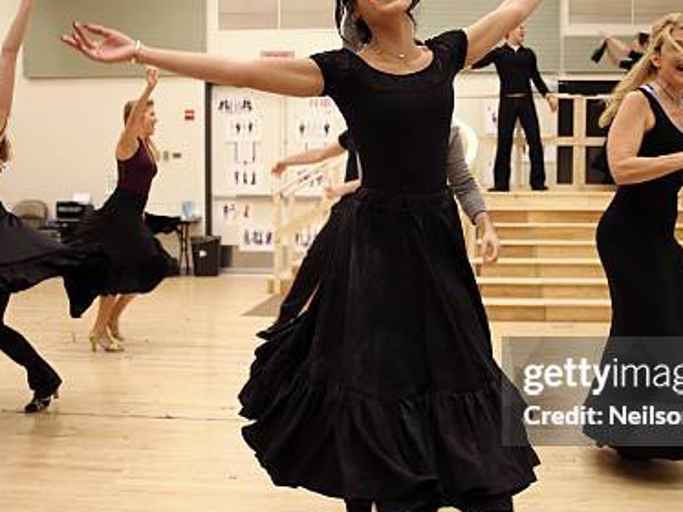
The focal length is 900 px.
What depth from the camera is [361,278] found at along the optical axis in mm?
2062

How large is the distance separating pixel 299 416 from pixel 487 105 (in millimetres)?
9167

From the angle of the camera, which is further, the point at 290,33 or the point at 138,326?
the point at 290,33

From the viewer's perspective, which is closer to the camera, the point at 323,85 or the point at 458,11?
the point at 323,85

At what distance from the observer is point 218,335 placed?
646 cm

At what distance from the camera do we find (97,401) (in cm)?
443

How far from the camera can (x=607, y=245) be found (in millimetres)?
3123

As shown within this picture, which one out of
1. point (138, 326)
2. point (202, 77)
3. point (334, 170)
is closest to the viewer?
point (202, 77)

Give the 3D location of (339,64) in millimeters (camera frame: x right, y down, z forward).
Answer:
(-3, -435, 2051)

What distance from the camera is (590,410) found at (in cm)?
322

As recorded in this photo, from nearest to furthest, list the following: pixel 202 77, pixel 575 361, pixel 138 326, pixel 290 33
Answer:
pixel 202 77 < pixel 575 361 < pixel 138 326 < pixel 290 33

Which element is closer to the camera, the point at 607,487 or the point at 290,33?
the point at 607,487

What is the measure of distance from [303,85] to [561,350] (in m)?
3.87

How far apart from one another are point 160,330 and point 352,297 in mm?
4855

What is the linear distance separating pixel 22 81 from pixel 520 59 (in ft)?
21.1

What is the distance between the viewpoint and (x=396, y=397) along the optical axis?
78.8 inches

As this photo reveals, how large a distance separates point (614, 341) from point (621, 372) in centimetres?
11

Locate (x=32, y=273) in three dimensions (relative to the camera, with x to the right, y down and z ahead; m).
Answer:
(-1.28, 0.07, 3.83)

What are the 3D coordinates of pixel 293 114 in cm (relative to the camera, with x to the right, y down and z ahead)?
(-58, -176, 1121)

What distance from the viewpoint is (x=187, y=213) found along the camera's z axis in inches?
443

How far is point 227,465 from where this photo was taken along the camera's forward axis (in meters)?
3.37

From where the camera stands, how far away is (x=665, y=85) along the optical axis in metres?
2.98

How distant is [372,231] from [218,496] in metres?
1.34
